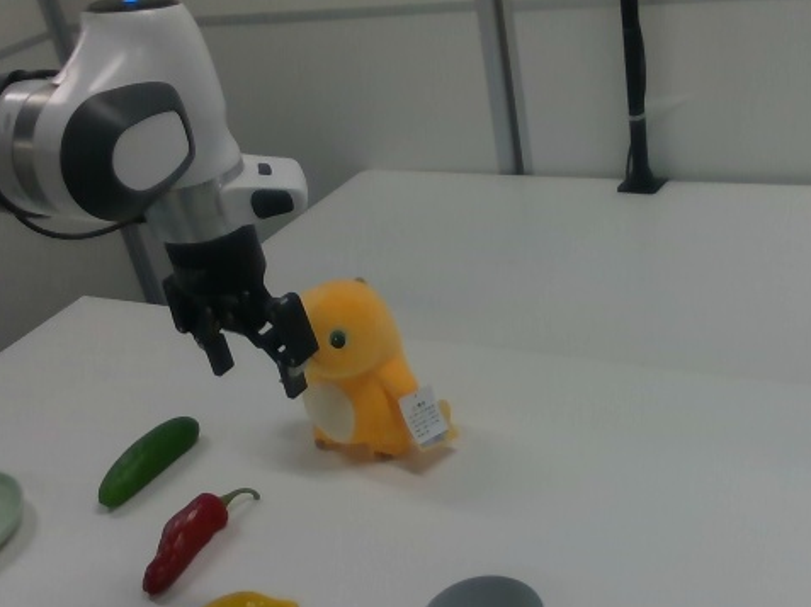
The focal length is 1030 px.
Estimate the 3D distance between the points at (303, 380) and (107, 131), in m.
0.30
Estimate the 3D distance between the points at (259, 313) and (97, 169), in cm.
21.5
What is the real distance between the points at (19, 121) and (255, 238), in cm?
21.6
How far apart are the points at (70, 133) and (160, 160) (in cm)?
6.5
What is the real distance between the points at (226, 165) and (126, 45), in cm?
12.0
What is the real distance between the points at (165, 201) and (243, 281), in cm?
9.5
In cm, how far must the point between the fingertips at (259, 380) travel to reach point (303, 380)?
5.8
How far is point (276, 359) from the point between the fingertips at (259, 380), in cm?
6.6
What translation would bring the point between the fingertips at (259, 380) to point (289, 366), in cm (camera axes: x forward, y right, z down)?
-5.3, 3.9, -1.1
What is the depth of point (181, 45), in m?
0.75
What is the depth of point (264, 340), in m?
0.90
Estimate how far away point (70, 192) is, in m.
0.70
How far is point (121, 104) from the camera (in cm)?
70.4
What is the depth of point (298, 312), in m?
0.88
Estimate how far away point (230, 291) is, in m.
0.86
